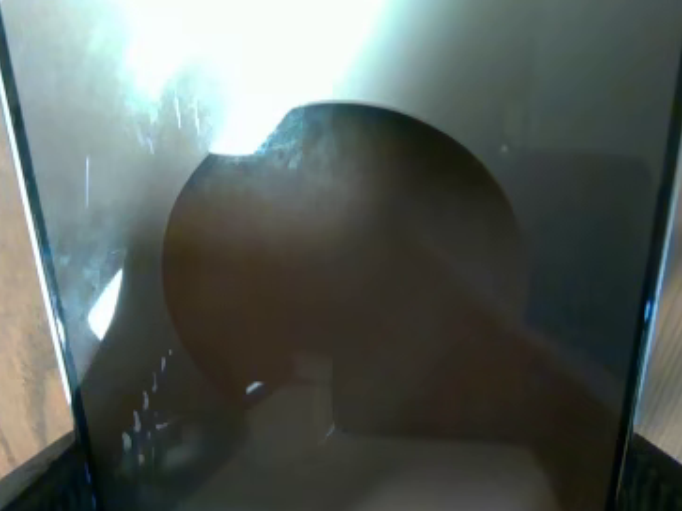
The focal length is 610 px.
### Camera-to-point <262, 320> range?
about 80 millimeters

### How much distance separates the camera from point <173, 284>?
about 79 millimeters

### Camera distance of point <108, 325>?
about 82 millimeters

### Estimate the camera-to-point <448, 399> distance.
about 82 millimeters

